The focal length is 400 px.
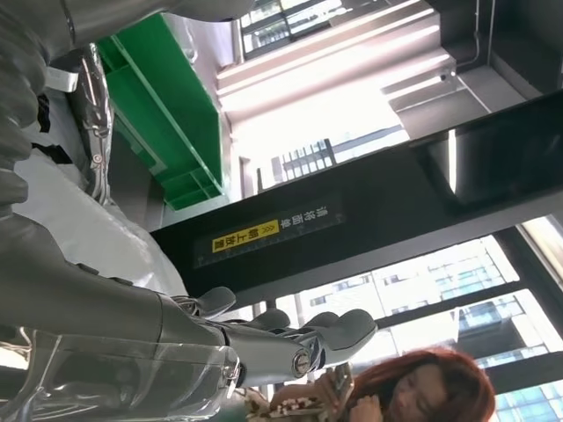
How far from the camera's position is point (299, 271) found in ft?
1.493

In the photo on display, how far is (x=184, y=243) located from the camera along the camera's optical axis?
54.1 centimetres

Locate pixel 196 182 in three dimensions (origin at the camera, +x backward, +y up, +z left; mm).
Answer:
(-732, 53, 158)

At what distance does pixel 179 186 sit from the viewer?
28.79 inches

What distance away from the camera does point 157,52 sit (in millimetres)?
808

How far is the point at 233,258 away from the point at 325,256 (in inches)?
4.76

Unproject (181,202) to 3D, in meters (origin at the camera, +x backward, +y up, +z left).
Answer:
(-0.748, 0.016, 0.190)

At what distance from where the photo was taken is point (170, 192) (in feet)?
2.405

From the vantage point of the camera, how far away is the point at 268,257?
0.483 meters

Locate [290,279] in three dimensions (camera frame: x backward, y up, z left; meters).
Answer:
(-0.458, -0.079, -0.011)

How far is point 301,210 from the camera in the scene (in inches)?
20.09

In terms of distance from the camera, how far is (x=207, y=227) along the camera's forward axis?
1.803 ft

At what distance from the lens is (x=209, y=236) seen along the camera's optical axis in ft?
1.765
